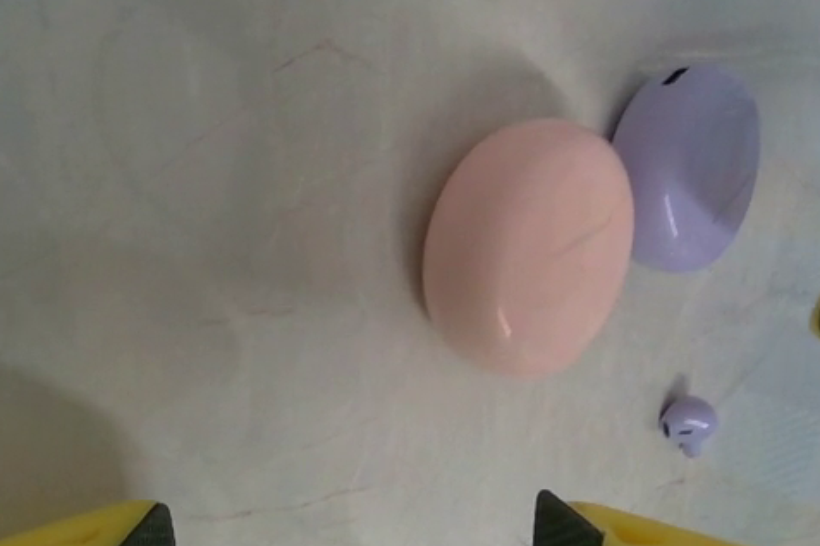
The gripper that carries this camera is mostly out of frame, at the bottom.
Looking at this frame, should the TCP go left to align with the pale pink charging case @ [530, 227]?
No.

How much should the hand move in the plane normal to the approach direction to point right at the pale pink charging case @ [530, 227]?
Right by 0.029 metres, then up by 0.031 metres.

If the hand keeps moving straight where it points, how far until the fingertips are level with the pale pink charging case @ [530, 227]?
0.037 metres.

